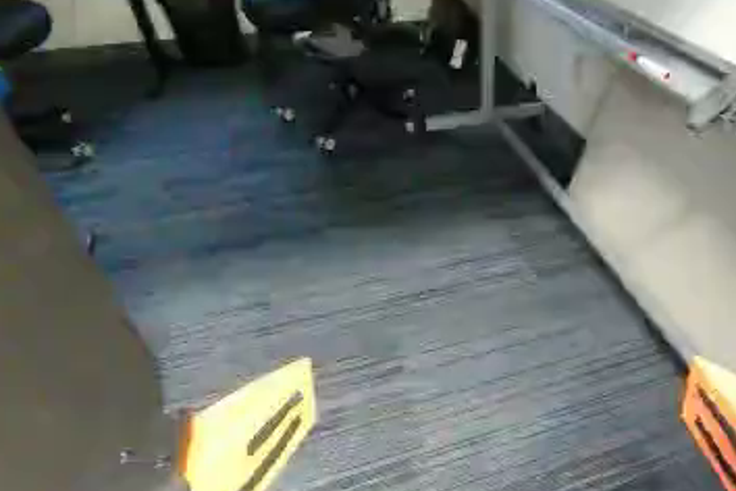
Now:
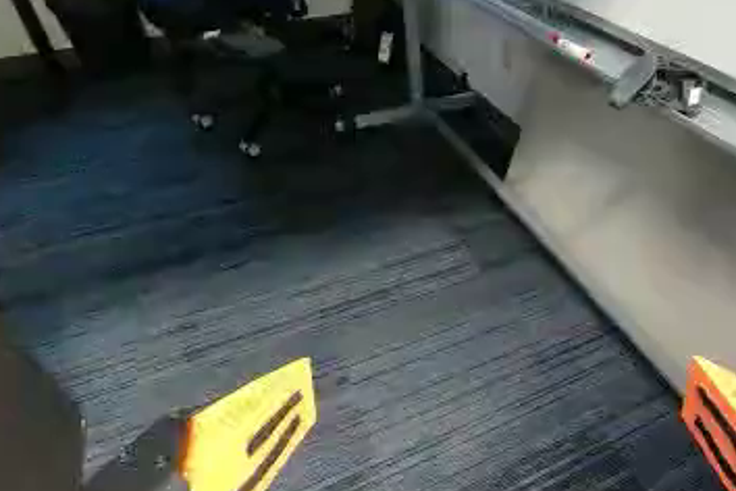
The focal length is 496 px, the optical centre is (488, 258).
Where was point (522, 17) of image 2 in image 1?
[602, 34]
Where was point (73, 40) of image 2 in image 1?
[177, 32]
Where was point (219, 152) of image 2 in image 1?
[300, 144]
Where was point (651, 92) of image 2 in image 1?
[731, 116]
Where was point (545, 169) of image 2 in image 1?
[610, 183]
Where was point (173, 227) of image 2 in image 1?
[253, 211]
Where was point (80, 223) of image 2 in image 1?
[171, 201]
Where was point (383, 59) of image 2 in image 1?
[455, 65]
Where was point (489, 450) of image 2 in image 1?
[534, 453]
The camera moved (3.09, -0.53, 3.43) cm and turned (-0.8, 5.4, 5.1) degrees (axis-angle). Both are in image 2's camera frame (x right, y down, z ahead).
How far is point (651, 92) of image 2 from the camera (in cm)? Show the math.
Match in image 1: (731, 116)
Lens distortion: small
Corrected for the turn = (731, 116) rotated by (0.8, -5.4, -5.1) degrees = (663, 96)
Parallax in x = 663 - 651 = 12 px
Pixels from centre = 663 - 488 = 175 px
Depth = (focal length * move right - pixels from centre * move ahead) / parallax = (496 * 3.09 - 175 * 3.43) / 12 = (1532.64 - 600.25) / 12 = 932.39 / 12 = 77.7 cm
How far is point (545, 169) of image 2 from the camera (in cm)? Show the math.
Match in image 1: (610, 183)
Lens distortion: small
Corrected for the turn = (610, 183) rotated by (0.8, -5.4, -5.1) degrees = (554, 169)
Parallax in x = 554 - 545 = 9 px, too small to triangulate
Depth ~ 150.5 cm
